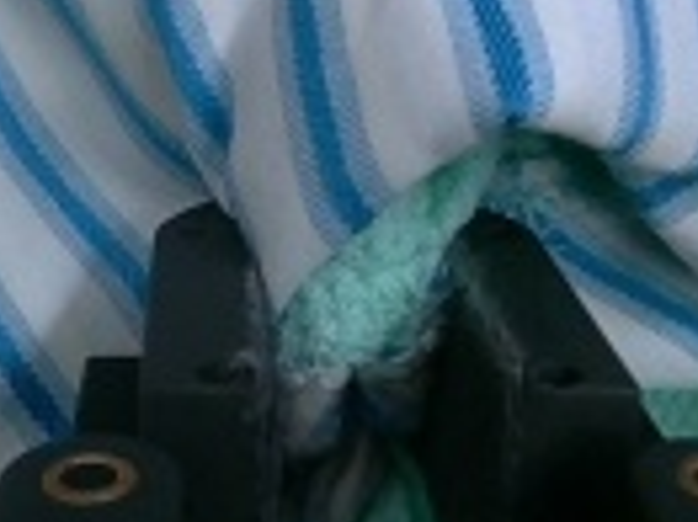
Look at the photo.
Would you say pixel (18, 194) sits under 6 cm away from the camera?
no

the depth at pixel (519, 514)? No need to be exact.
8 cm

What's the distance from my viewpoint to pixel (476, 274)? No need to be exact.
9 cm

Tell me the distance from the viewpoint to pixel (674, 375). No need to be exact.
11 cm

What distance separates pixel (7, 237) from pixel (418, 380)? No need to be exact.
4 cm

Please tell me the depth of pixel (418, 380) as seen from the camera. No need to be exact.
10 cm

